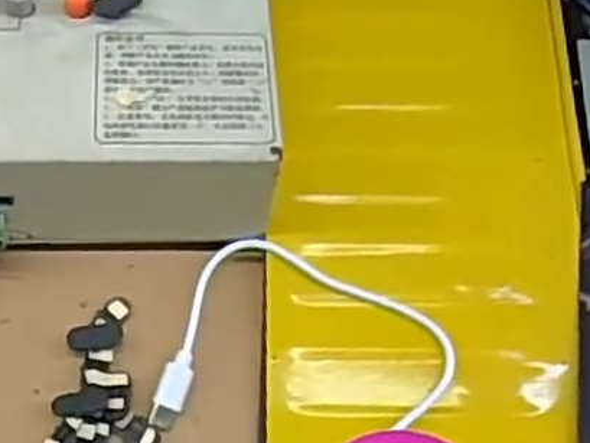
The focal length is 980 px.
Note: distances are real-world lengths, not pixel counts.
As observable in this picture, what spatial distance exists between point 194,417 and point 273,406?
2.8 cm

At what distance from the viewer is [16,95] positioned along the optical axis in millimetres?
383

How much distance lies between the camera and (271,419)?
1.105 ft

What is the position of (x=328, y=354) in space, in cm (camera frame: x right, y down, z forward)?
(1.1, 4.6, 34.4)

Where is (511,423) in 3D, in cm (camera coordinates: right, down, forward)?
(7.1, 6.7, 33.5)

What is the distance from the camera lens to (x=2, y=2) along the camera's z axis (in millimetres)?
371

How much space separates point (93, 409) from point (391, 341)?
0.105 m

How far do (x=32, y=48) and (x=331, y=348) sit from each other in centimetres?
16.6

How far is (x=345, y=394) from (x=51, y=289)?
0.115 metres

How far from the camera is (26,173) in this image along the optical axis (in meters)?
0.387

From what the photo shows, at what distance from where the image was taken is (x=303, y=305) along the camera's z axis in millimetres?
352

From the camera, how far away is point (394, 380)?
33.7 cm

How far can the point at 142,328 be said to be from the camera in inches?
13.92

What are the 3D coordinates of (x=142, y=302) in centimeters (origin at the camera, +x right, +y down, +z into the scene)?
(-5.7, 3.0, 36.1)

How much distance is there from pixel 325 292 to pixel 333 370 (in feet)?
0.094

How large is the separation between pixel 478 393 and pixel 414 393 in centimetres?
2.3

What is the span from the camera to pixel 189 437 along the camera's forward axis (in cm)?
33.3

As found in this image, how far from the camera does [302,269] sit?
357 millimetres
